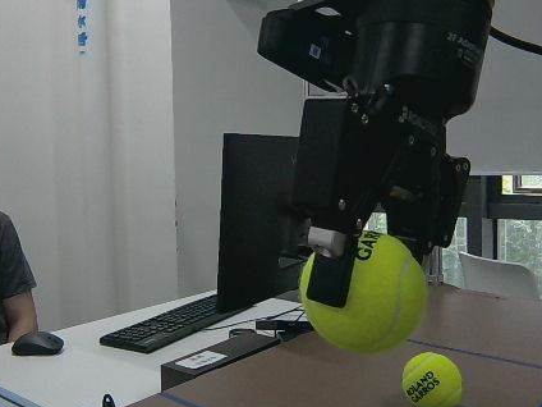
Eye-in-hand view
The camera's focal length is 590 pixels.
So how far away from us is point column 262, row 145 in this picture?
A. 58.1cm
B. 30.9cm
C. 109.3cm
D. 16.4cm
C.
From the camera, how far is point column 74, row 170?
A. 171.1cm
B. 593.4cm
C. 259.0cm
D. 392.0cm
C.
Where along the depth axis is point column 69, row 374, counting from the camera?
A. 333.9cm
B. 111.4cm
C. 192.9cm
B.
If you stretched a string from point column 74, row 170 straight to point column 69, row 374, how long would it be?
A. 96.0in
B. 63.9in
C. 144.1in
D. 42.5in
B.
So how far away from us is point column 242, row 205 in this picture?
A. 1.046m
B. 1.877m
A.
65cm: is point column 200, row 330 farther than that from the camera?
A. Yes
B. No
A.
